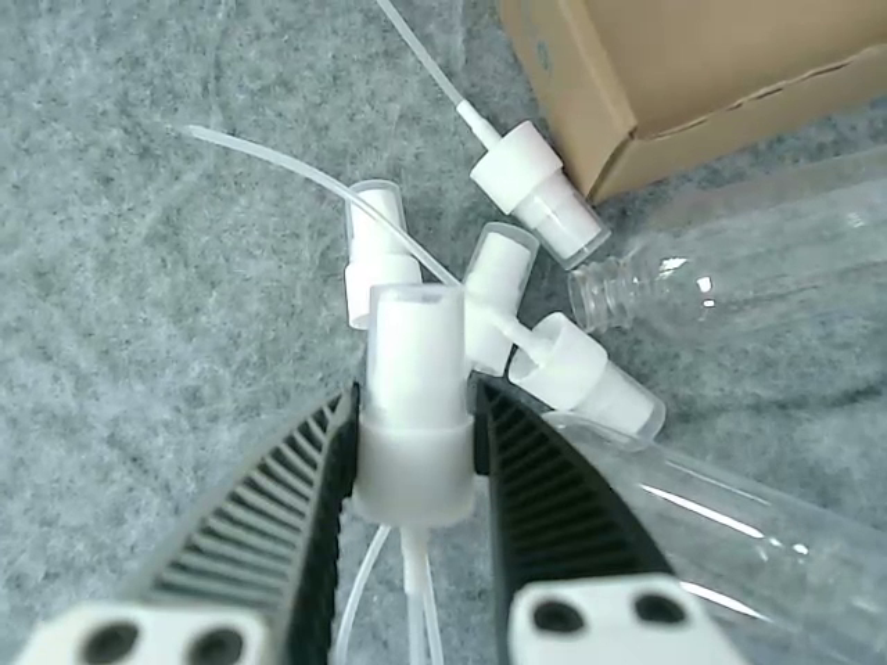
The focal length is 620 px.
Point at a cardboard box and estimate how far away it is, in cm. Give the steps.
Location: (665, 71)
Endpoints: (538, 101), (868, 101)
Span in pixels = 868 - 538 = 330 px
Physical span ≈ 9.3 cm
Depth = focal length × physical span / span in pixels = 620 × 9.3 / 330 = 17.5 cm
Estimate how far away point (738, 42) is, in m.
0.183
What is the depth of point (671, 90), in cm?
18.3
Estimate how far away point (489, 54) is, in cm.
18.5
